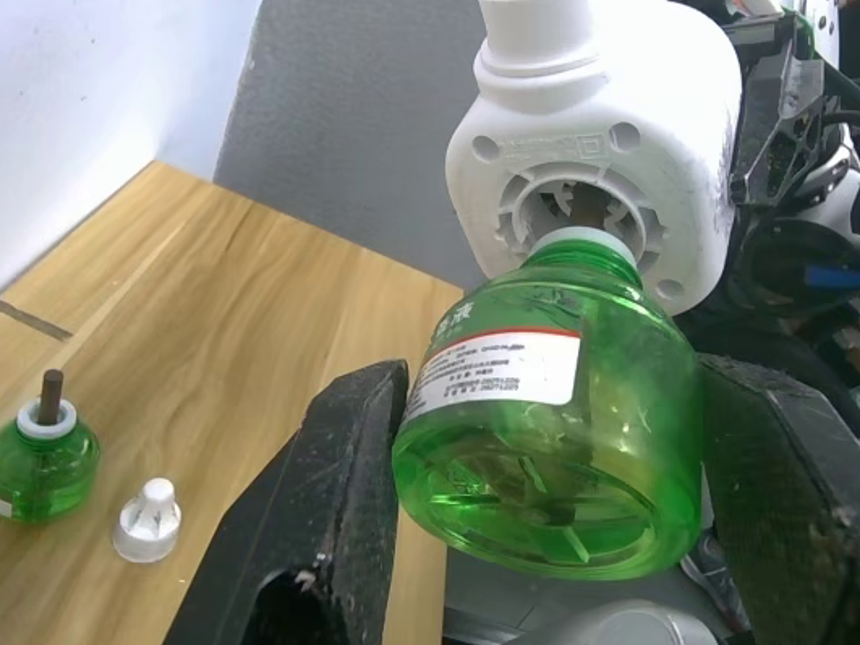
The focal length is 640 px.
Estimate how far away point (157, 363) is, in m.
0.381
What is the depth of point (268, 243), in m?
0.524
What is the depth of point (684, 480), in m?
0.081
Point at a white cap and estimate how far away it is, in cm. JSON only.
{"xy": [148, 522], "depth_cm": 28.6}
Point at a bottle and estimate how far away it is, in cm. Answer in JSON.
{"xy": [548, 454], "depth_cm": 7.6}
